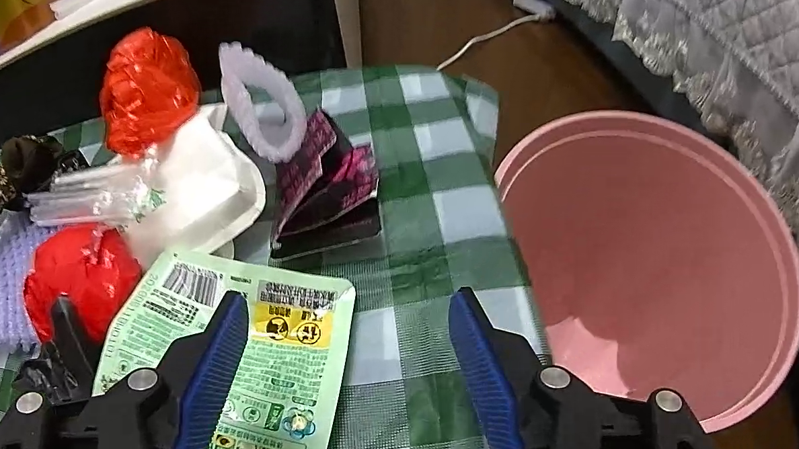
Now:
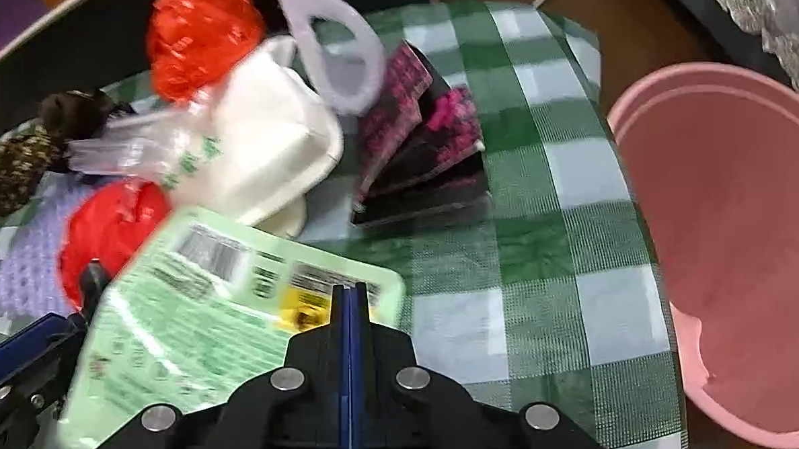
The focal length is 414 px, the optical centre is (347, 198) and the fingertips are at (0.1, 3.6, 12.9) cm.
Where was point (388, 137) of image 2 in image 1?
[300, 187]
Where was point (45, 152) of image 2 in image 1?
[3, 190]
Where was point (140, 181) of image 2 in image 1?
[103, 227]
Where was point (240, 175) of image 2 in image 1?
[182, 222]
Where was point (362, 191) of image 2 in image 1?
[278, 232]
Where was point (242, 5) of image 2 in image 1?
[183, 68]
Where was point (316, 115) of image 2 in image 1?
[245, 173]
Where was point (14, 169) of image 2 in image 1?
out of view
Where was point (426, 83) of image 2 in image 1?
[331, 145]
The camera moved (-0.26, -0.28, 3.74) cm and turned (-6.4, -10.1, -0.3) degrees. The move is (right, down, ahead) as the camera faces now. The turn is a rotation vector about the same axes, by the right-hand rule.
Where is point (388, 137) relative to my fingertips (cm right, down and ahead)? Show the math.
Match in image 1: (300, 187)
Lens distortion: small
Without the rotation = (300, 187) rotated by (6.4, 10.1, 0.3) degrees = (373, 140)
Shift in x = 373 − 388 = -15 px
Pixels from centre = 373 − 347 = 26 px
Depth = (focal length × move right − pixels from centre × move ahead) ÷ shift = (414 × (-0.26) − 26 × 3.74) ÷ (-15) = (-107.64 − 97.24) ÷ (-15) = -204.88 ÷ (-15) = 13.7 cm
Right of the camera = (x − centre x) × depth ÷ focal length = (388 − 347) × 13.7 ÷ 414 = 1.4 cm
Down from the camera = (y − centre y) × depth ÷ focal length = (137 − 198) × 13.7 ÷ 414 = -2.0 cm
From the fingertips = (right, down, depth) − fingertips = (1.4, -2.0, 13.7) − (0.1, 3.6, 12.9) = (1.3, -5.6, 0.8) cm
Would closing now pinch that exact spot? no
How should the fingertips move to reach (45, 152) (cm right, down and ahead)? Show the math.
Match in image 1: (3, 190)
Lens distortion: too large to triangulate
Depth ≈ 21.3 cm
Right of the camera ≈ -19.4 cm
Down from the camera ≈ -3.0 cm
From the fingertips = (right, down, depth) − fingertips = (-19.4, -3.0, 21.3) − (0.1, 3.6, 12.9) = (-19.5, -6.6, 8.4) cm
Would closing now pinch that exact spot? no
